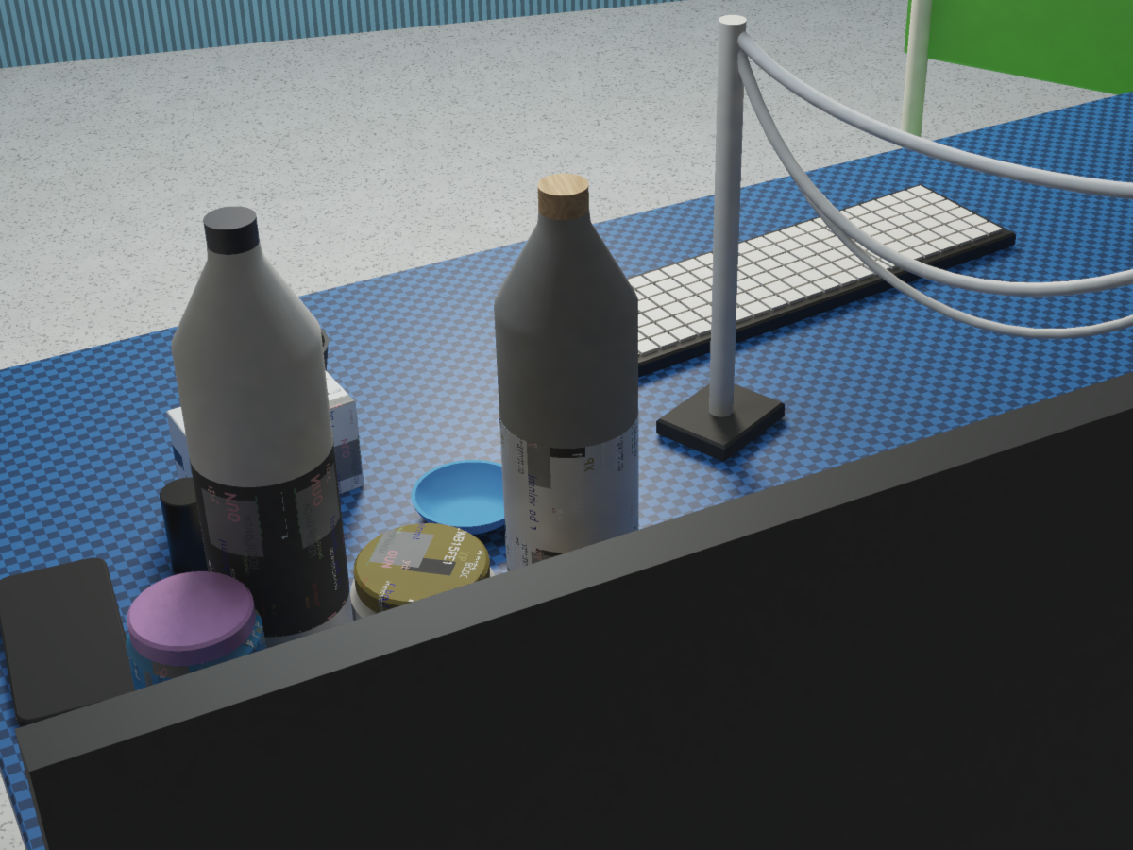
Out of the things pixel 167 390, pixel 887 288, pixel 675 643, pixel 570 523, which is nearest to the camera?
pixel 675 643

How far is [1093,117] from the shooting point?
187.0cm

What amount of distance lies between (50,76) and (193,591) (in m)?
3.337

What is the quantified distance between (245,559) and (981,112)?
3.051 metres

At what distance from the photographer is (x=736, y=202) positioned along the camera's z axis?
1273 mm

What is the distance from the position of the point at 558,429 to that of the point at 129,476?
42.4 centimetres

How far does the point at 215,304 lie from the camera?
3.325 ft

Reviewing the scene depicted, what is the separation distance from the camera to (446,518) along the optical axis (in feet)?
4.211

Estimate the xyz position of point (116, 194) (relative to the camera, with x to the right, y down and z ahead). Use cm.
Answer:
(-90.9, -46.6, 358.9)

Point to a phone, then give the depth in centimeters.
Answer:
[62,639], 117.2 centimeters

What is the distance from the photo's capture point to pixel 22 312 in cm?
318.3

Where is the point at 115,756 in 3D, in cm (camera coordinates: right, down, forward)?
(-13.2, 9.7, 52.0)

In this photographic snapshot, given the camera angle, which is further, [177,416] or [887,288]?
[887,288]

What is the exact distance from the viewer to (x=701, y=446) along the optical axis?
1349 millimetres

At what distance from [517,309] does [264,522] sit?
200mm

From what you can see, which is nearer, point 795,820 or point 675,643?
point 675,643

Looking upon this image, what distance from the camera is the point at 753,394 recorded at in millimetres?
1396

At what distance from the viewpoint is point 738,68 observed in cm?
121.6
